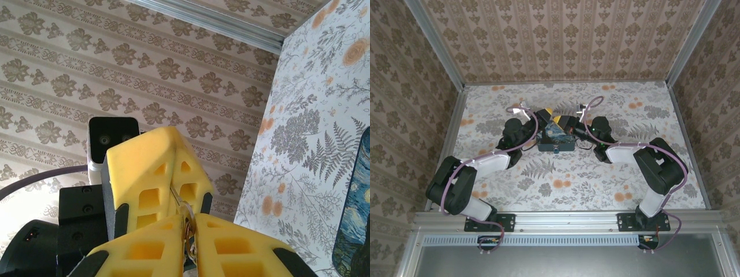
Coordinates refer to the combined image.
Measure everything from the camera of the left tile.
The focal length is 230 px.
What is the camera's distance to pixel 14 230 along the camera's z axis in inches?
24.75

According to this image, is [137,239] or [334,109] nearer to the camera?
[137,239]

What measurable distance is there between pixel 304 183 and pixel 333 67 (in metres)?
0.20

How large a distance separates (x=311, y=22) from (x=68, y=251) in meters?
0.60

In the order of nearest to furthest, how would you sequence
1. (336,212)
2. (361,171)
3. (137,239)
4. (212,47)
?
(137,239), (361,171), (336,212), (212,47)

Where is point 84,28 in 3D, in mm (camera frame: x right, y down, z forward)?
(-300, -323, 656)

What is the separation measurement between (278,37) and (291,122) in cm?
35.6

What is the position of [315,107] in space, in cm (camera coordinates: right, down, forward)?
(22.7, -5.5, 39.5)

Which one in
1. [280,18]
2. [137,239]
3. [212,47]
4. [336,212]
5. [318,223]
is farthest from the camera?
[212,47]

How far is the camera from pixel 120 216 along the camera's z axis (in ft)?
0.32

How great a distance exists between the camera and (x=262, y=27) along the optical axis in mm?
663

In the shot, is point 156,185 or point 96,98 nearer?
point 156,185

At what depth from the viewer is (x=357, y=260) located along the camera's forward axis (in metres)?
0.17

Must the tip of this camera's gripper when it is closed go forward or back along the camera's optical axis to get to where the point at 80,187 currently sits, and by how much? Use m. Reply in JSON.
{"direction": "forward", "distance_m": 0.061}

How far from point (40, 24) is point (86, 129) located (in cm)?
33.1

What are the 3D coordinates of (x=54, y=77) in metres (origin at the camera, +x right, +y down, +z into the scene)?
(-0.382, -0.177, 0.646)

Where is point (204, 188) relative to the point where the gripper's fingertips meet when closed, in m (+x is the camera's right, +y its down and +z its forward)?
(0.008, -0.010, 0.020)

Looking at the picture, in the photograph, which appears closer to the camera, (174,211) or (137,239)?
(137,239)

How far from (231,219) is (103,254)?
26.83 inches

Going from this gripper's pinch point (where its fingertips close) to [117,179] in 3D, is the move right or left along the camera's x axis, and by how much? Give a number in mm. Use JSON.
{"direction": "left", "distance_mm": 32}

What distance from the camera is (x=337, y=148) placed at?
31.7 centimetres

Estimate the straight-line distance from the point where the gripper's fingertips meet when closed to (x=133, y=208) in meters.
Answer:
0.03

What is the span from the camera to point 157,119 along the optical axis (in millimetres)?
673

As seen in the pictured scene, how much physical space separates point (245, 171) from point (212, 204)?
0.14 meters

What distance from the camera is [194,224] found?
0.270ft

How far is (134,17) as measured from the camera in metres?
0.67

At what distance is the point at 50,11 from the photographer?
2.126 feet
